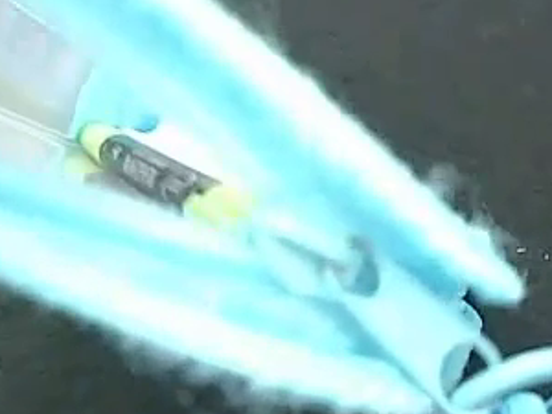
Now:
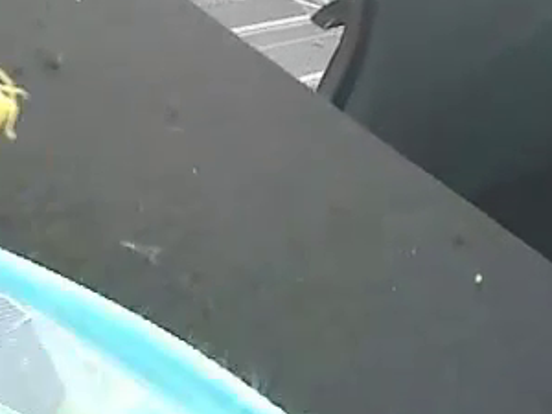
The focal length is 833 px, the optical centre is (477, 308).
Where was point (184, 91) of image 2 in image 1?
out of view
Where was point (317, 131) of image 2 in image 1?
out of view
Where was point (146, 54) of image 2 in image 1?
out of view
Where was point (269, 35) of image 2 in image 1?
out of view
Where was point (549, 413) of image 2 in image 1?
out of view
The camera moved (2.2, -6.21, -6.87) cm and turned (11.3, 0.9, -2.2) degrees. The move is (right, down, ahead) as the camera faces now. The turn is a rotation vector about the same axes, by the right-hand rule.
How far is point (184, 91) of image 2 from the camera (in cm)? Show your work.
In image 1: out of view, so can't triangulate
Depth by eye ≈ 52.6 cm
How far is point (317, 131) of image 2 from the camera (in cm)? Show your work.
In image 1: out of view, so can't triangulate
Depth by eye ≈ 53.1 cm
